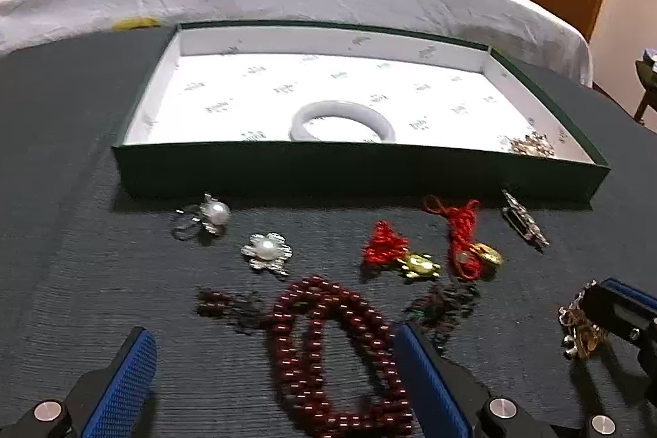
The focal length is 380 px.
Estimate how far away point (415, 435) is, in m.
0.124
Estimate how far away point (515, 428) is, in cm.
6.3
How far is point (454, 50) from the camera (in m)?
0.341
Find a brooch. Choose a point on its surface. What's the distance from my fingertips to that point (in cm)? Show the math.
Where the fingertips would meet: pixel (275, 333), depth ~ 13.1 cm
Brooch: pixel (269, 253), depth ~ 17.4 cm
Ahead = object depth - fingertip depth = 17.4 - 13.1 = 4.3 cm
Right of the fingertips ~ -0.3 cm
Down from the fingertips ~ -2.6 cm
Total distance = sqrt(ahead**2 + right**2 + down**2) = sqrt(4.3**2 + (-0.3)**2 + (-2.6)**2) = 5.0 cm
